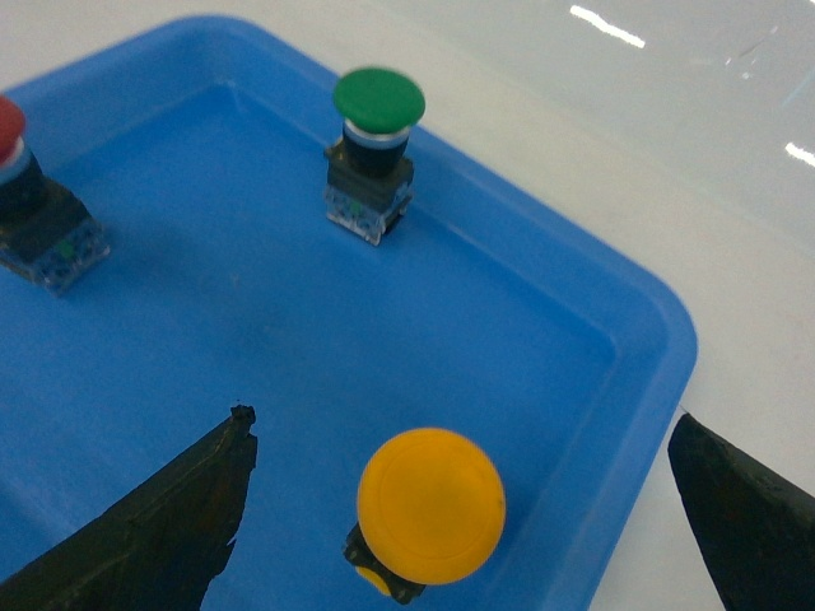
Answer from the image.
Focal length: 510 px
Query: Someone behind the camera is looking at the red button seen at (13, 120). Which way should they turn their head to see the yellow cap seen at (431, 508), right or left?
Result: Right.
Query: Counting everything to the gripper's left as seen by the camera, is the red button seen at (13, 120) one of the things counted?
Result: Yes.
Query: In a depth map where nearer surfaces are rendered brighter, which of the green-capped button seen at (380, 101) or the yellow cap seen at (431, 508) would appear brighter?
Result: The yellow cap.
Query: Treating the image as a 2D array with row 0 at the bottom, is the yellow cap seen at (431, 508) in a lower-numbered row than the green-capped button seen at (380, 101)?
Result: Yes.
